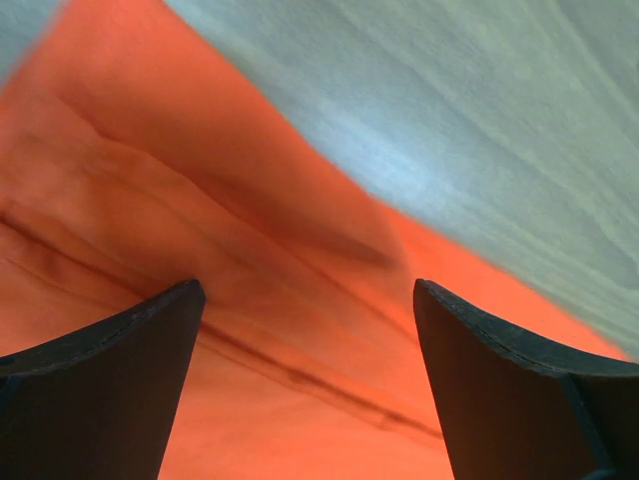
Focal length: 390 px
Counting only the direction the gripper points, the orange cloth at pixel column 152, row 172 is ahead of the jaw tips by 2.7 cm.
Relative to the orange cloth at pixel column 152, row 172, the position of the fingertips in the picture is lower.
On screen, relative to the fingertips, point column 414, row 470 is lower.
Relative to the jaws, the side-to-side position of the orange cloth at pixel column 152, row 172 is 5.5 cm left.
